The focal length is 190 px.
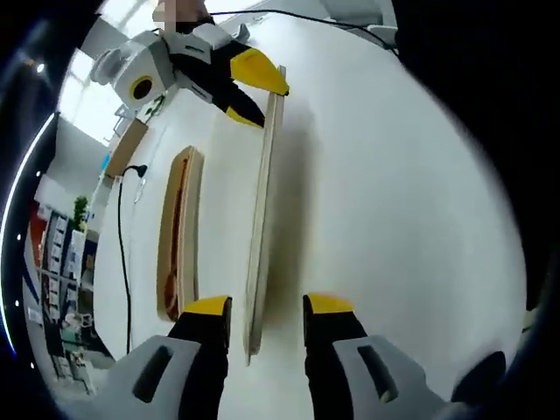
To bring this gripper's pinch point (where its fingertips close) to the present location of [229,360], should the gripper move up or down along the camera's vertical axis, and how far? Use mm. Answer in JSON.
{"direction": "down", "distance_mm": 90}

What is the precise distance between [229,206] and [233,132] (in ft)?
0.39

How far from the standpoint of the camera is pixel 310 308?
8.5cm

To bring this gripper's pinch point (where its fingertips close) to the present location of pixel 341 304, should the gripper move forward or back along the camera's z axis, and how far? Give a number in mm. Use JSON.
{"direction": "back", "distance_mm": 39}

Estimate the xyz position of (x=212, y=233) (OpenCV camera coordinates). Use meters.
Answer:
(-0.064, 0.023, 0.190)

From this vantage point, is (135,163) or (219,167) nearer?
(219,167)

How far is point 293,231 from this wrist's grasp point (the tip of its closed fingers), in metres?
0.05

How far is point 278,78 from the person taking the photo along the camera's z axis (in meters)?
0.11

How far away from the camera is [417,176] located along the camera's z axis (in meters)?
0.11

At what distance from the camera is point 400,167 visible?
119mm

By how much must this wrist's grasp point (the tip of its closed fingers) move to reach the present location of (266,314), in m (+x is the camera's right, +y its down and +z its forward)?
(-0.002, 0.032, 0.007)

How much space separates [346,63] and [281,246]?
27.2 centimetres

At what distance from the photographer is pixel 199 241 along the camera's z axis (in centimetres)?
19.6

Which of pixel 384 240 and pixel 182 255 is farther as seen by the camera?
pixel 182 255

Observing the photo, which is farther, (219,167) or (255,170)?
(219,167)

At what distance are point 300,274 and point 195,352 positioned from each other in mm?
96

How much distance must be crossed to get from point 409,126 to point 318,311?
0.17 m

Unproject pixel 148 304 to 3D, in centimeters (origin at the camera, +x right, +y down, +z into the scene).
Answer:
(-19.4, 14.6, 21.5)

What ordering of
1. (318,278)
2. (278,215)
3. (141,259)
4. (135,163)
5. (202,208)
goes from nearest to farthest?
1. (318,278)
2. (278,215)
3. (202,208)
4. (141,259)
5. (135,163)

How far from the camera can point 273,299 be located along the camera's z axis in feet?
0.44

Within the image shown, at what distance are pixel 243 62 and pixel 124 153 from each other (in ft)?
2.73

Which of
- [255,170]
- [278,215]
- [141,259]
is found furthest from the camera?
[141,259]

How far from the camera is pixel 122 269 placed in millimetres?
308

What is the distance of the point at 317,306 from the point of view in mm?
86

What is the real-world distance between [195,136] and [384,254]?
0.34 meters

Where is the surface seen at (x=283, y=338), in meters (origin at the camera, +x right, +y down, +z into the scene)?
(0.009, 0.097, 0.118)

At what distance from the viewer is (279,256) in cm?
14.5
